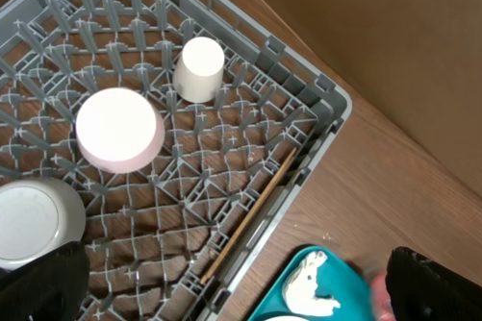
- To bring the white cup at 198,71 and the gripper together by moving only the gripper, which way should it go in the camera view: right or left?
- Left
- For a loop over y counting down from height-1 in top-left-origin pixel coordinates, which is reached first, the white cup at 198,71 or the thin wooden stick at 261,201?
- The thin wooden stick
